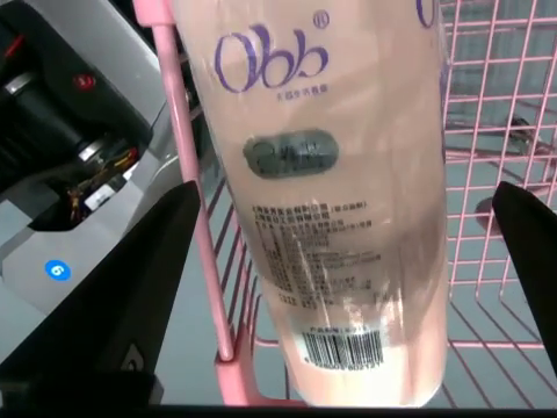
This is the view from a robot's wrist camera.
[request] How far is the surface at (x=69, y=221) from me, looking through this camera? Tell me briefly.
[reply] I'd estimate 785 mm.
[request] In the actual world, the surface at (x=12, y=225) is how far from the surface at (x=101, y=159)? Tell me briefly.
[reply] My estimate is 361 mm.
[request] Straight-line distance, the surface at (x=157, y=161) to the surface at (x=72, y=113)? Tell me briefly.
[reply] roughly 158 mm
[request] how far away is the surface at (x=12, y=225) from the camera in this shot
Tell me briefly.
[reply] It's about 954 mm away.
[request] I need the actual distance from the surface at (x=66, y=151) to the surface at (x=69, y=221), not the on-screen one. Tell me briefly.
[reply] Straight line: 152 mm.
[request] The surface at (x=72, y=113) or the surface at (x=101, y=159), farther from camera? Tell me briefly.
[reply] the surface at (x=101, y=159)
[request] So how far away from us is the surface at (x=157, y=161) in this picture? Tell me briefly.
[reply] That's 677 mm.
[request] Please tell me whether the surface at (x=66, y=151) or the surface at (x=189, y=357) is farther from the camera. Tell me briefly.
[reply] The surface at (x=189, y=357) is the farther one.
